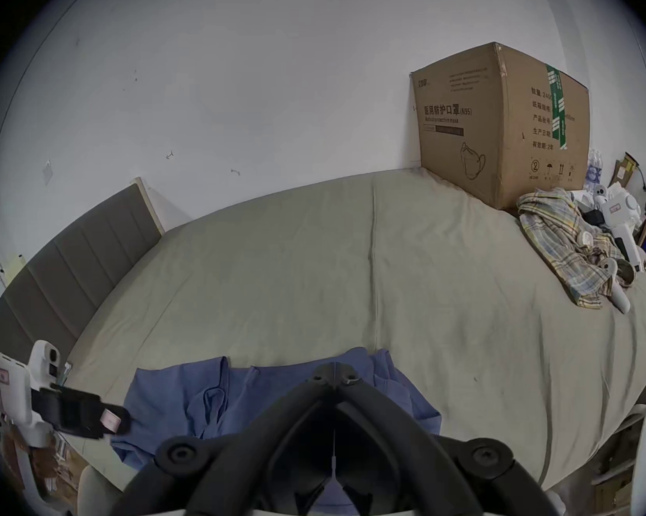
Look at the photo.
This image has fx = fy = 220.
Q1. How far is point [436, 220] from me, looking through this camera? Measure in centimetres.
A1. 50.2 cm.

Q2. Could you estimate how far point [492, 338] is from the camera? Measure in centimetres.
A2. 22.3 cm.

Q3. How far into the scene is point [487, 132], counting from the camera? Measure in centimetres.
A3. 45.0 cm.

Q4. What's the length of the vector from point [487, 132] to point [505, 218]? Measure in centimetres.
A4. 25.6 cm.

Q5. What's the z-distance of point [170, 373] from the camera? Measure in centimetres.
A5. 26.5 cm.

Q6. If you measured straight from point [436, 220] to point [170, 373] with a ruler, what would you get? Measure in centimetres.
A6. 63.8 cm.

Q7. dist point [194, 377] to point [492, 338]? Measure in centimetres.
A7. 42.2 cm.

